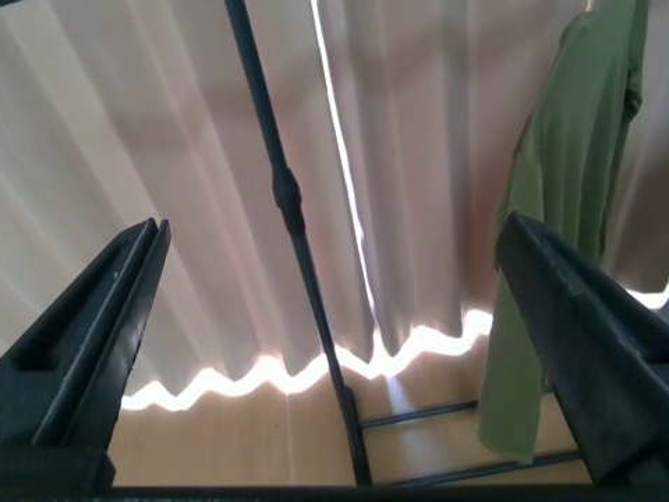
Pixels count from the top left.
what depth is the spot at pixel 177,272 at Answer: About 104.1 cm.
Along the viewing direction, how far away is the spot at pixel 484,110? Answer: About 90.2 cm.
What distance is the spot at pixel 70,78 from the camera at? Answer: About 73.3 cm.
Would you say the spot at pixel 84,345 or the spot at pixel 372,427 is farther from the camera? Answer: The spot at pixel 372,427.
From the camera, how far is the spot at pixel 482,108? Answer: About 89.8 cm.
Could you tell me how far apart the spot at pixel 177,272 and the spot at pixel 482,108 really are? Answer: About 73.6 cm.
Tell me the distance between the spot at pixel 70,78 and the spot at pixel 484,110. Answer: About 74.8 cm.
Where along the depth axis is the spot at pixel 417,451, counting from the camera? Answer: About 113.6 cm.
